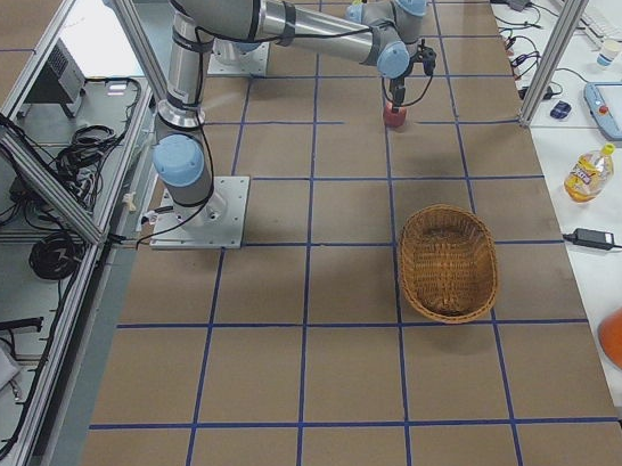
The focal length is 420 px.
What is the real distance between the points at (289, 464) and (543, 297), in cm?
74.3
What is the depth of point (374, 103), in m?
1.463
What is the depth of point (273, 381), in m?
0.993
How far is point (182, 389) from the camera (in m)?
0.986
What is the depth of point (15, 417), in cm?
157.9
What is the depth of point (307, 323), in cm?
106.1
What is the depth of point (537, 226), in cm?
120.1
